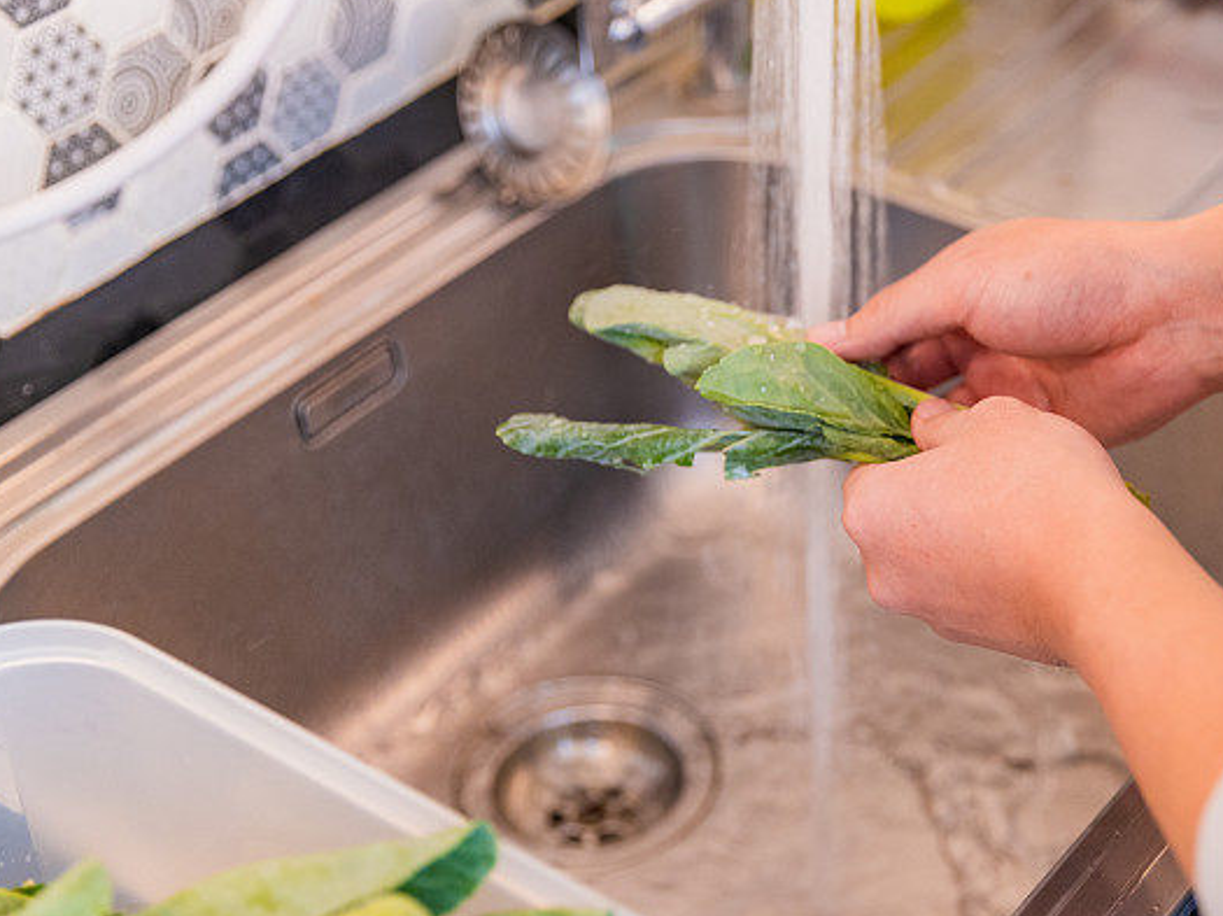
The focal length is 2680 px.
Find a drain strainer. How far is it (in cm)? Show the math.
Location: (590, 770)
Opposite edges: (460, 777), (718, 763)
Size in the image = sqrt((718 - 460)**2 + (777 - 763)**2) = 258 px
Actual size ~ 11.3 cm
Distance = focal length * actual size / size in the image = 2680 * 11.3 / 258 = 117.4 cm
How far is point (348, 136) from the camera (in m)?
1.179
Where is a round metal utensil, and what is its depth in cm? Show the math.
Location: (534, 113)
Opposite edges: (504, 24), (562, 196)
Size in the image = sqrt((562 - 504)**2 + (196 - 24)**2) = 182 px
Actual size ~ 7.9 cm
Distance = focal length * actual size / size in the image = 2680 * 7.9 / 182 = 116.3 cm
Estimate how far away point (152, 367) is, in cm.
108.4
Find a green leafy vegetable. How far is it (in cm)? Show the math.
Location: (732, 378)
Opposite edges: (509, 420), (914, 406)
Size in the image = sqrt((914 - 509)**2 + (420 - 406)**2) = 405 px
Actual size ~ 14.7 cm
Distance = focal length * actual size / size in the image = 2680 * 14.7 / 405 = 97.3 cm
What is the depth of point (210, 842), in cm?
84.2
